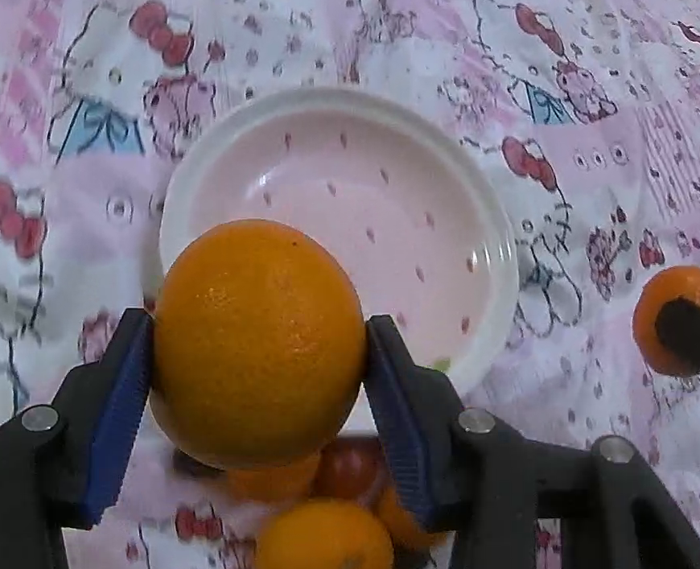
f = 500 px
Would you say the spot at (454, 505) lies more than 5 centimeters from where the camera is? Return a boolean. True
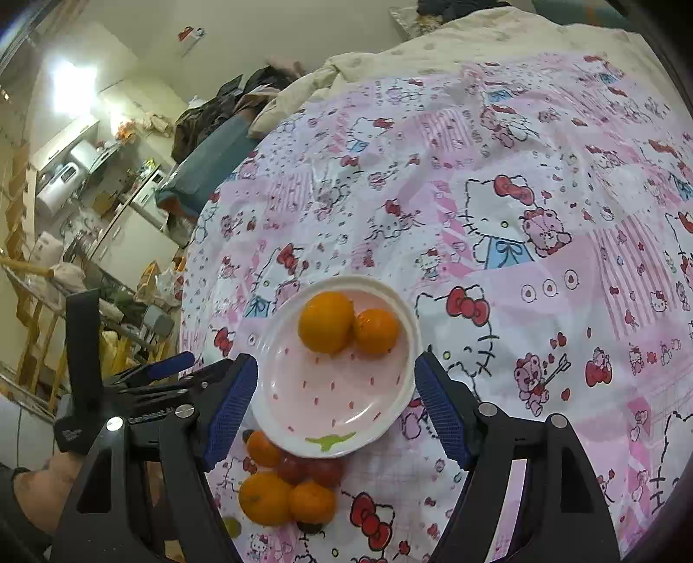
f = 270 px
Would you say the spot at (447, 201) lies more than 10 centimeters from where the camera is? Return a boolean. True
